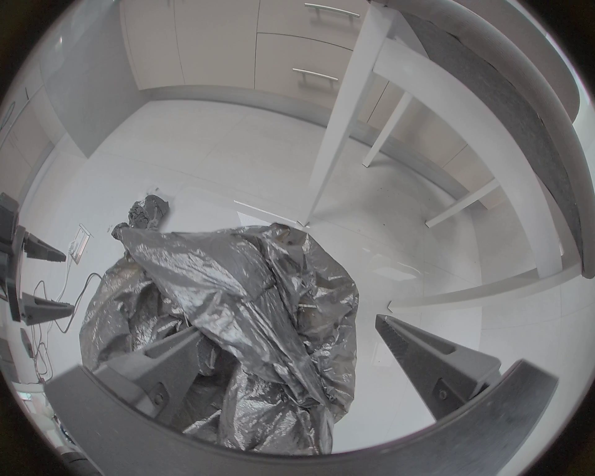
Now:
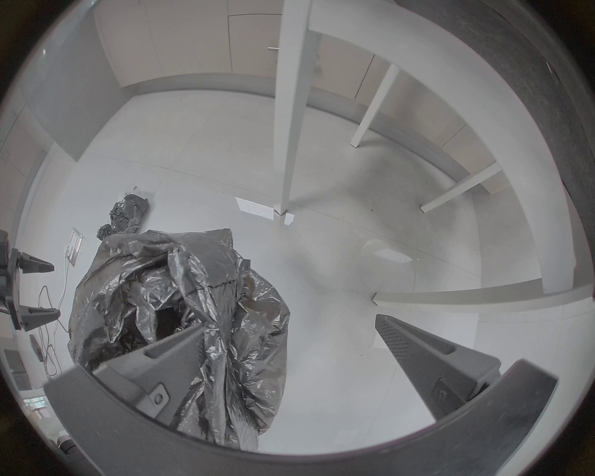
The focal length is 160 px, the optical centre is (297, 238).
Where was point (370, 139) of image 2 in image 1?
[379, 159]
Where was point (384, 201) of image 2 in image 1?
[394, 216]
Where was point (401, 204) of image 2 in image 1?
[408, 219]
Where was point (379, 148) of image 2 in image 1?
[387, 168]
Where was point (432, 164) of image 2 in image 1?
[434, 183]
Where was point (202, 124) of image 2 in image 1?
[223, 135]
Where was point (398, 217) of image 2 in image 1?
[406, 231]
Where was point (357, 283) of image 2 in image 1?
[373, 292]
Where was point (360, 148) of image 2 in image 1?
[371, 168]
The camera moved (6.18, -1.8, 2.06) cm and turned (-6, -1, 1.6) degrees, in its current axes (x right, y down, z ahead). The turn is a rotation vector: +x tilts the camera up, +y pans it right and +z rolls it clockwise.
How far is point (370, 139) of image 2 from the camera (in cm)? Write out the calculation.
Match in image 1: (379, 159)
Lens distortion: too large to triangulate
Estimated depth ≈ 52.3 cm
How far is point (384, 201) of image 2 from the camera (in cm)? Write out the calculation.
Match in image 1: (394, 216)
Lens distortion: too large to triangulate
Estimated depth ≈ 45.1 cm
